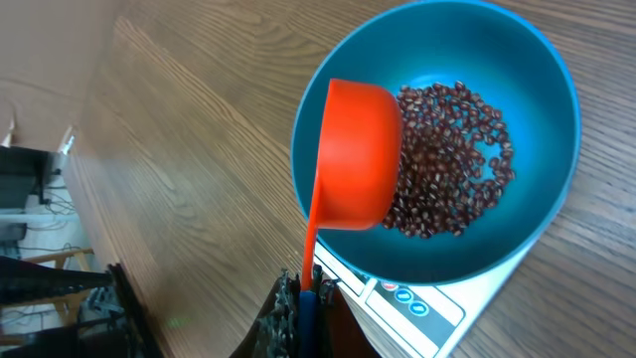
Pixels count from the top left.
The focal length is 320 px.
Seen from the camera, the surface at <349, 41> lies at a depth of 8.6 in.
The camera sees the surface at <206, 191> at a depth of 18.1 in.
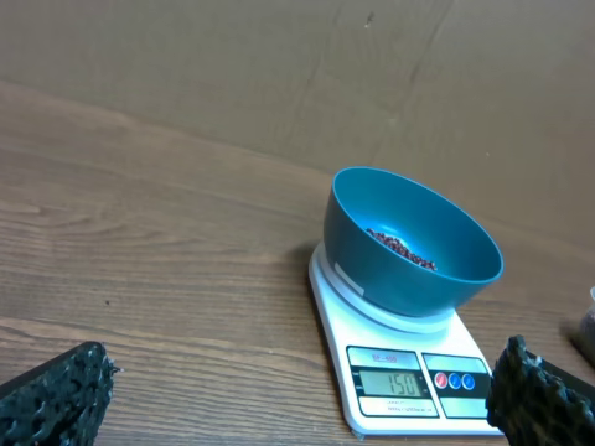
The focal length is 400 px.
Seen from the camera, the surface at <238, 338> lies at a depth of 12.2 in.
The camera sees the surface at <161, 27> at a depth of 20.1 in.
